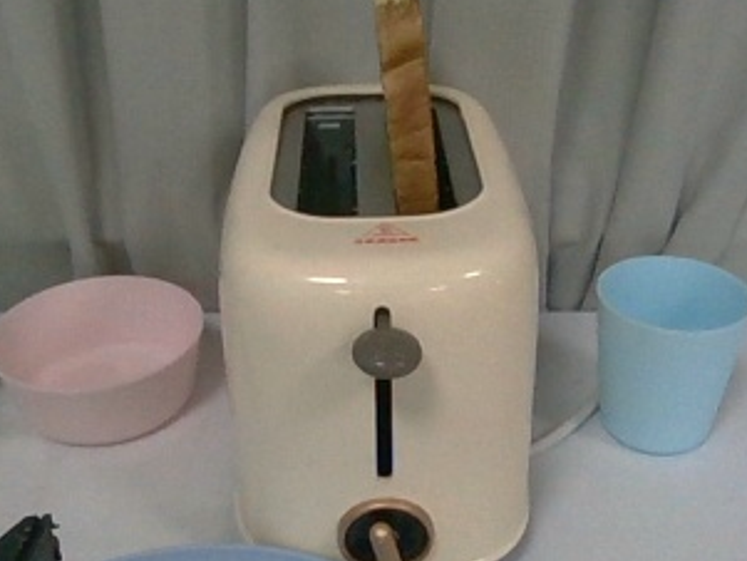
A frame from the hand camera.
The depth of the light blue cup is 0.48 m.
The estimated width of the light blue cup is 0.07 m.
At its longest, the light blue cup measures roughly 0.10 m.
